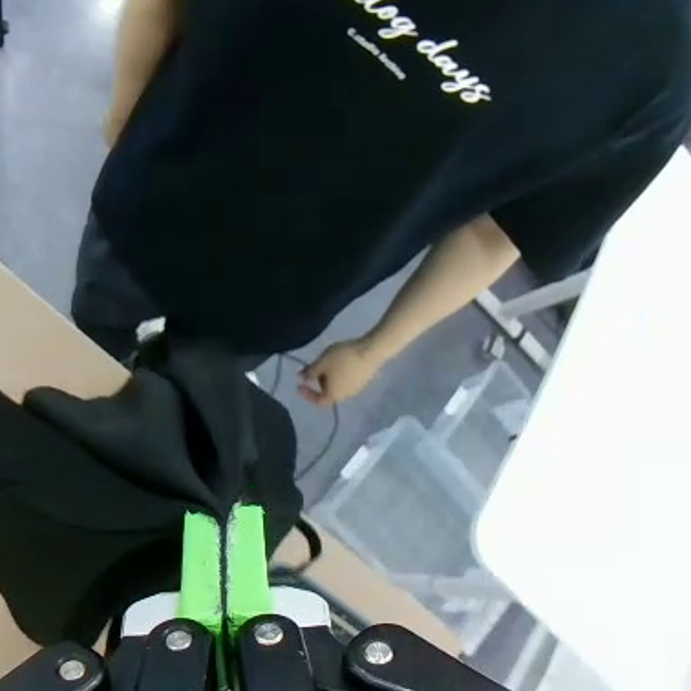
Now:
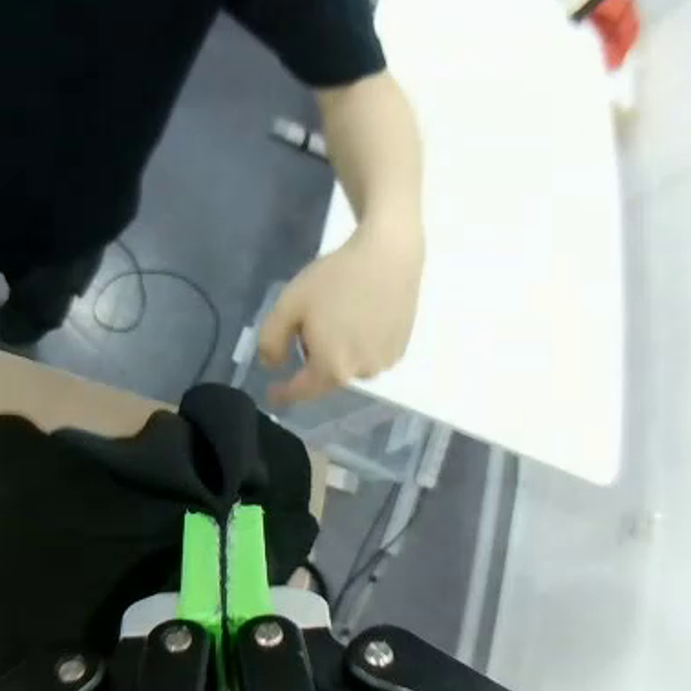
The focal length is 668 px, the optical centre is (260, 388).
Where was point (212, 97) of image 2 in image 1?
hidden
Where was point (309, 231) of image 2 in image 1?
[447, 372]
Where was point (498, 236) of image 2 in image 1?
[653, 472]
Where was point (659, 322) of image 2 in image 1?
out of view
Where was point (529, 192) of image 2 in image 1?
[687, 436]
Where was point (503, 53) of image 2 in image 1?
out of view
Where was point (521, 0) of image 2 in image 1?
out of view
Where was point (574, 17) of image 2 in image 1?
out of view
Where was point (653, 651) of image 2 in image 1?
out of view
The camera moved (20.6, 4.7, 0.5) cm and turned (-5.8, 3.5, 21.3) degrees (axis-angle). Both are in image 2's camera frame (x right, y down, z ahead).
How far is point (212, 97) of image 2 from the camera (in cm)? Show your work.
Match in image 1: hidden, so can't triangulate
Depth ≈ 197.0 cm
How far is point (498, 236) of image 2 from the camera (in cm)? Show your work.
Match in image 1: (653, 472)
Lens distortion: too large to triangulate
Depth ≈ 101.8 cm
